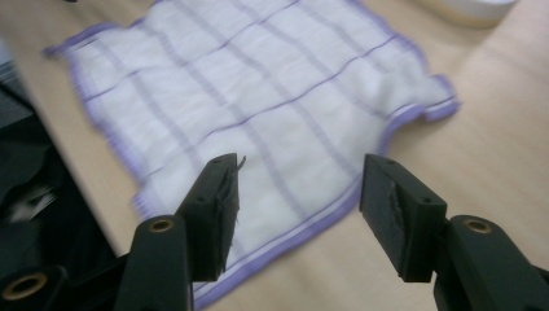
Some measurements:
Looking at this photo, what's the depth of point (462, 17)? That's 25.5 centimetres.
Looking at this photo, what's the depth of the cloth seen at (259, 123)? That's 21.0 centimetres.
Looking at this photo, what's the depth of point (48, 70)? That's 23.3 centimetres.
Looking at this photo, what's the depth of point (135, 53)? That's 24.4 centimetres.
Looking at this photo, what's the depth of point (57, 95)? That's 22.1 centimetres.
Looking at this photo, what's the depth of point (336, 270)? That's 16.1 centimetres.
